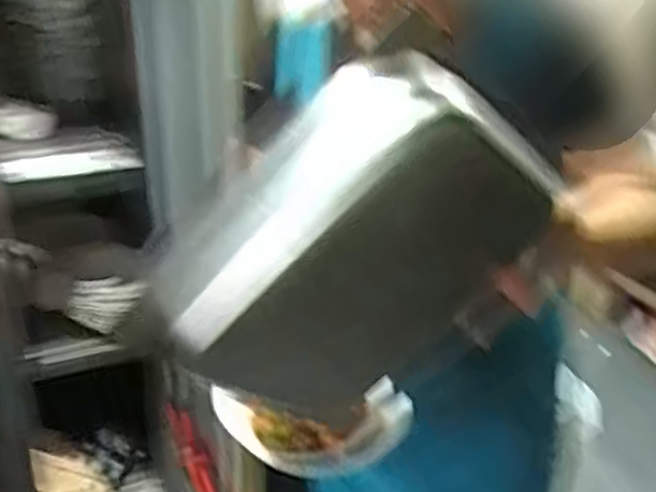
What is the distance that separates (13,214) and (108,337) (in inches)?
11.88

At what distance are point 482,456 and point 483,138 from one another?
1.810 feet

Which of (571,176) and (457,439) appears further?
(457,439)

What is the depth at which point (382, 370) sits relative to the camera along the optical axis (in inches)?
24.88

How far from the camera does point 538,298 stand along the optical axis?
61.6cm

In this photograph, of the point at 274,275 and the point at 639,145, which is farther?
the point at 639,145

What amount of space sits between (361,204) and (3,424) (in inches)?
27.37

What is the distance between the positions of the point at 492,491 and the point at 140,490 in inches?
34.92

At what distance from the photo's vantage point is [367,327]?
60.1 cm

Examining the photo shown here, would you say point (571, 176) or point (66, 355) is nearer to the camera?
point (571, 176)

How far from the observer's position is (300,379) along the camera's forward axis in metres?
0.607

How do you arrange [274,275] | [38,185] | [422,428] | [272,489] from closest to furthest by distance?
1. [274,275]
2. [422,428]
3. [38,185]
4. [272,489]

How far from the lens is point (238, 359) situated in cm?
54.4

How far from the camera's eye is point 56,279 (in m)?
1.353

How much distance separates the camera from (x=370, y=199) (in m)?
0.472

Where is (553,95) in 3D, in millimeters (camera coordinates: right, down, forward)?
(232, -155, 786)

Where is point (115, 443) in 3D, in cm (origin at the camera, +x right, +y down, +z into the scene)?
(-45.0, 41.8, 156.7)

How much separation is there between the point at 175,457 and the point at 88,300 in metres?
0.543

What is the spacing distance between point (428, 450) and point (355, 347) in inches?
14.92

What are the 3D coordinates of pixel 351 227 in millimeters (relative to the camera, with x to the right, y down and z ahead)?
(15, -12, 487)

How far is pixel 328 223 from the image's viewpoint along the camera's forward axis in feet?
1.570

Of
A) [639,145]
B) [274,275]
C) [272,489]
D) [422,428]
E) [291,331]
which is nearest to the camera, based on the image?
[274,275]

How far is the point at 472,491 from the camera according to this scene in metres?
0.949
